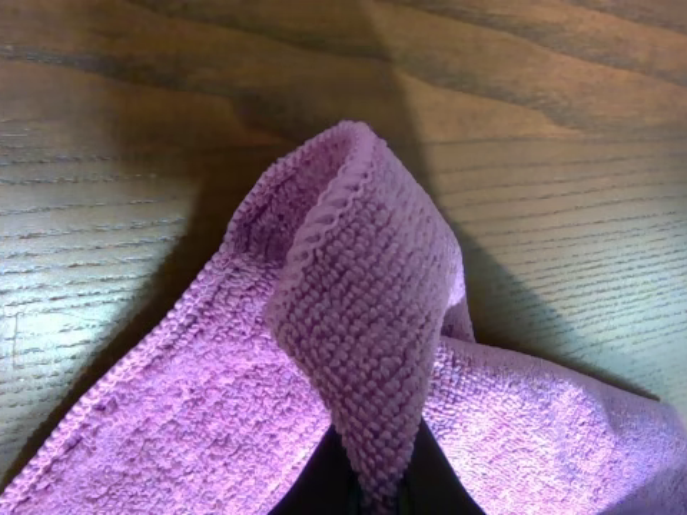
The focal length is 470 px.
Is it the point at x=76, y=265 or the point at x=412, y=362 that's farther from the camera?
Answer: The point at x=76, y=265
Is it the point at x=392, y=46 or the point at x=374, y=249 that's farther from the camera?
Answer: The point at x=392, y=46
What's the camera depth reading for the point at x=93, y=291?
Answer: Approx. 11.6 cm
